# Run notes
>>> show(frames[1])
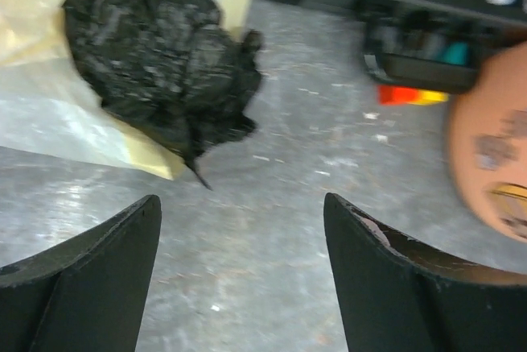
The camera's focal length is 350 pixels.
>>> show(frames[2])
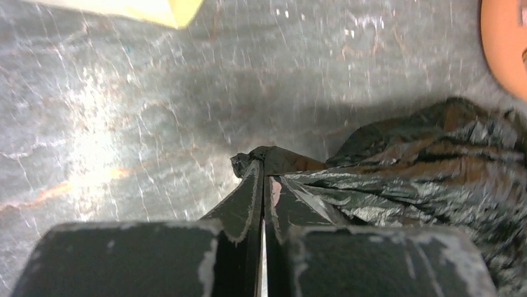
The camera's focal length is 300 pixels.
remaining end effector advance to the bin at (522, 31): 14.4 centimeters
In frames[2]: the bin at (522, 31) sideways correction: 21.9 centimeters right
